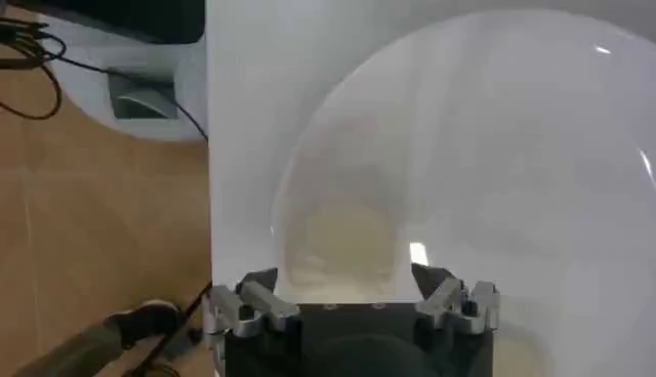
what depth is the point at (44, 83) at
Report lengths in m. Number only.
1.058

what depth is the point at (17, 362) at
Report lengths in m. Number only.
1.218

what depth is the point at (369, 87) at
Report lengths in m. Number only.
0.222

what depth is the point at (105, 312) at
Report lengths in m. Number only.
1.155

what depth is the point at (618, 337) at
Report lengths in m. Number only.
0.240

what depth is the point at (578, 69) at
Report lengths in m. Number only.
0.211

